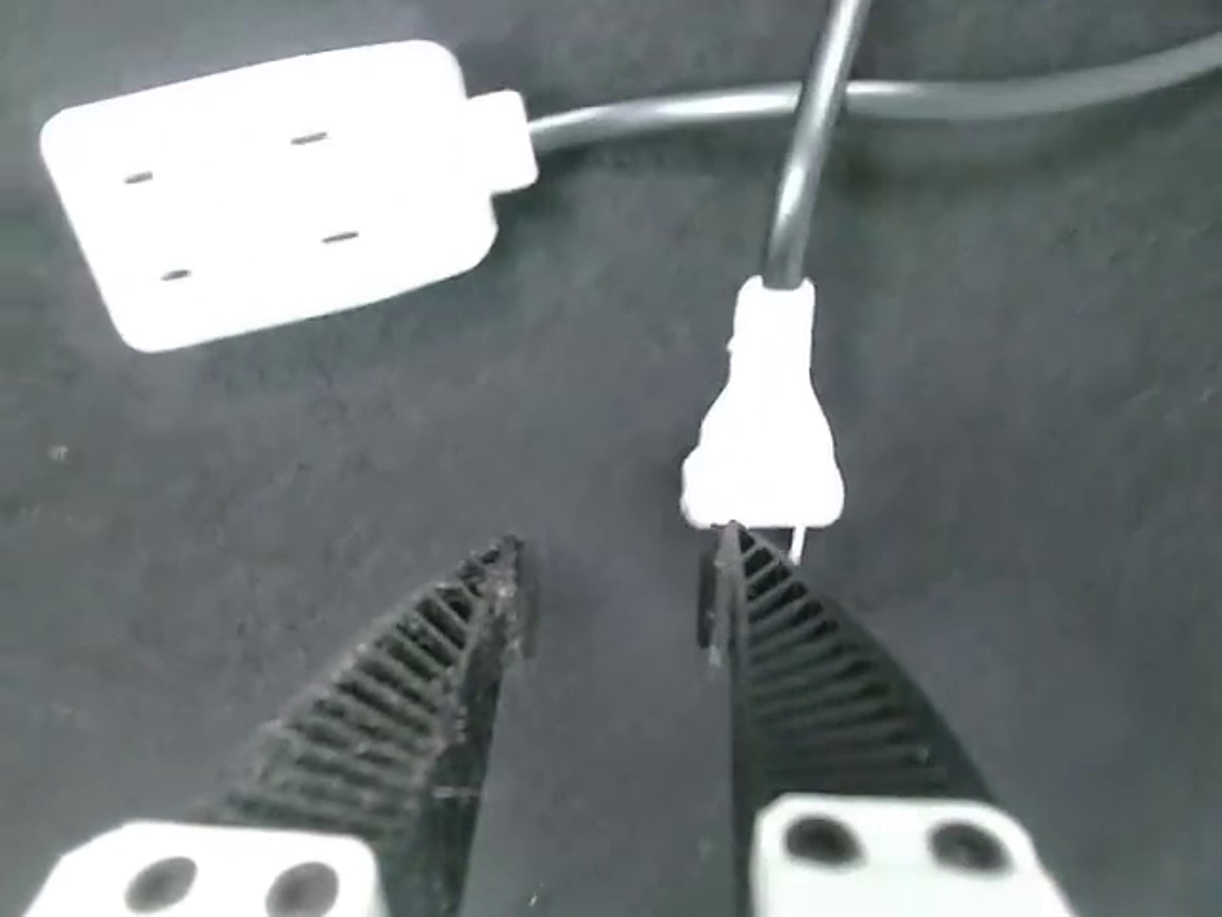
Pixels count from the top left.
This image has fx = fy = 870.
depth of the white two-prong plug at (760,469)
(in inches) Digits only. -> 5.6
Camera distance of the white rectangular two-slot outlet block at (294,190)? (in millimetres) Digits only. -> 110
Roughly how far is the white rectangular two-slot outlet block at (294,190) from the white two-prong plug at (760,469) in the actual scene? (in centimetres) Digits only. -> 8.1
